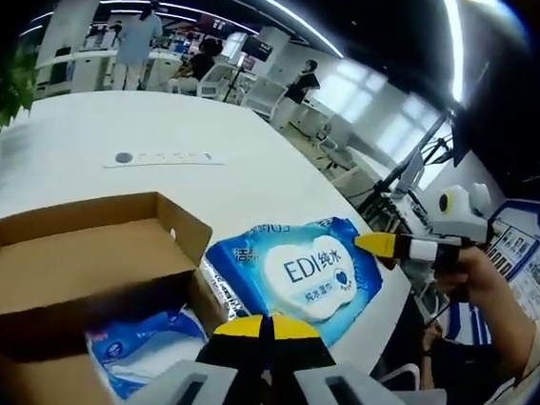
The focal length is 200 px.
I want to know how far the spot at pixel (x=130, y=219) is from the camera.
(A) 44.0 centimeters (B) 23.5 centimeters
B

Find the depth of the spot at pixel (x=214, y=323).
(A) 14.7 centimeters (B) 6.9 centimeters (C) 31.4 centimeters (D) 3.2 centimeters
A

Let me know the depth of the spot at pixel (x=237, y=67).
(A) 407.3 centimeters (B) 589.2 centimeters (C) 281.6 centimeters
C

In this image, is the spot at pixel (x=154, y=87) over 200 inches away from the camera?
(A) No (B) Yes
A

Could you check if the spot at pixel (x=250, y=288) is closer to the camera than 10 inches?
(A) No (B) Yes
B

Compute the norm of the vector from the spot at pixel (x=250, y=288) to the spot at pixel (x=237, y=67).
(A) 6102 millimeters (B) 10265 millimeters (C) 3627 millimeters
C

